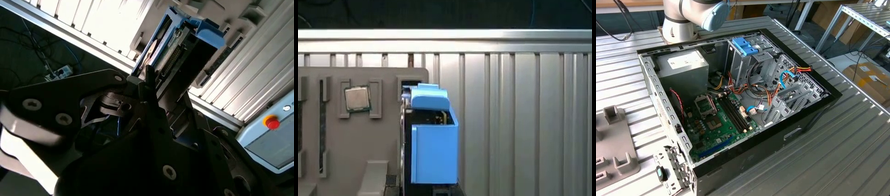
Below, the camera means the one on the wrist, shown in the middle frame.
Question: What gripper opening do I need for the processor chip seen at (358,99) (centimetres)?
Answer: Looks like 3.5 centimetres.

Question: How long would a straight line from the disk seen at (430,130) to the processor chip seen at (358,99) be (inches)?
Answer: About 12.6 inches apart.

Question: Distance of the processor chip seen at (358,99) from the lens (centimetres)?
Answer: It's 42.3 centimetres away.

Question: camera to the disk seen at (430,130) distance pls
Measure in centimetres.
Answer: Depth: 11.5 centimetres.

